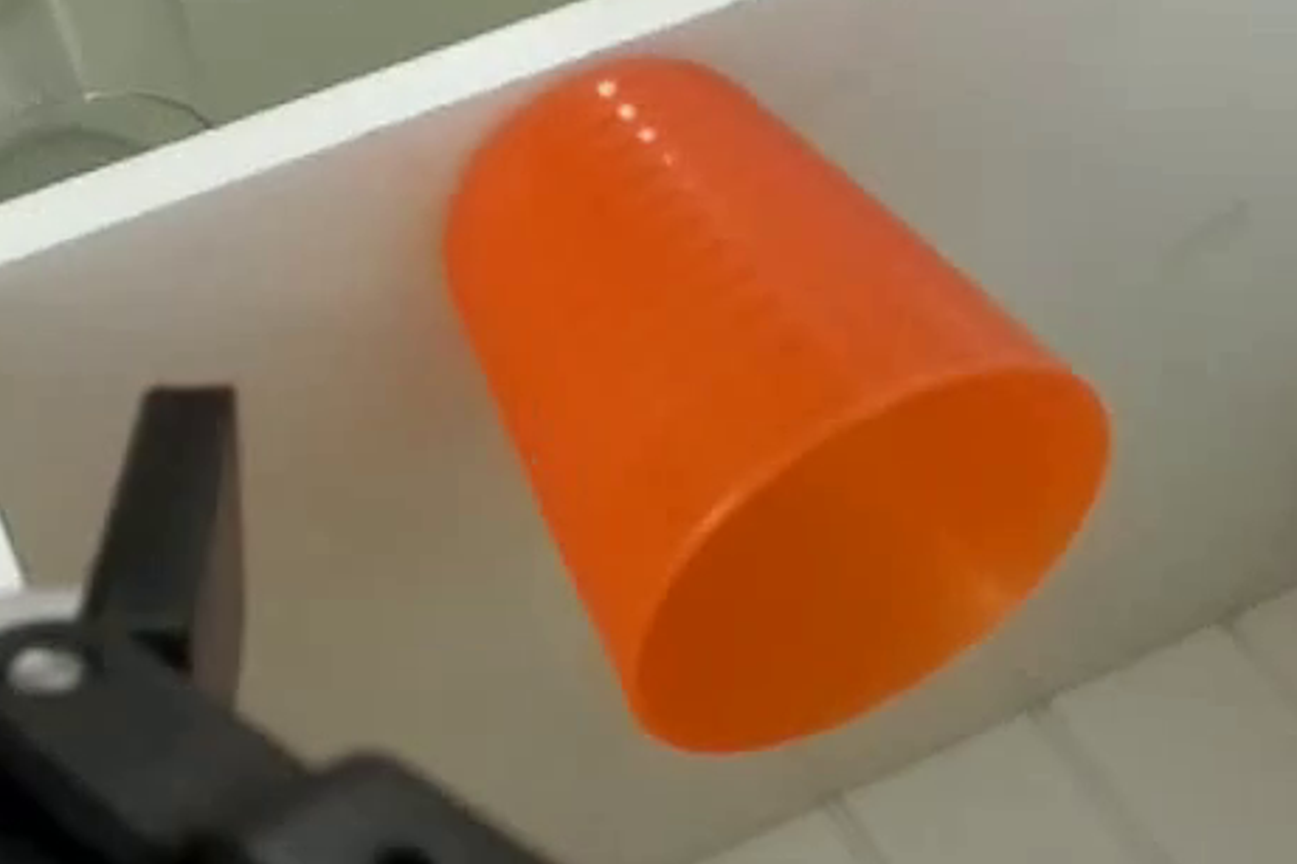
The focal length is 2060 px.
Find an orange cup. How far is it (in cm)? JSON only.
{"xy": [693, 330], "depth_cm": 28.1}
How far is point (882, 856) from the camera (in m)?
0.545
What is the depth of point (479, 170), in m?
0.320
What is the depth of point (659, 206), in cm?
29.7
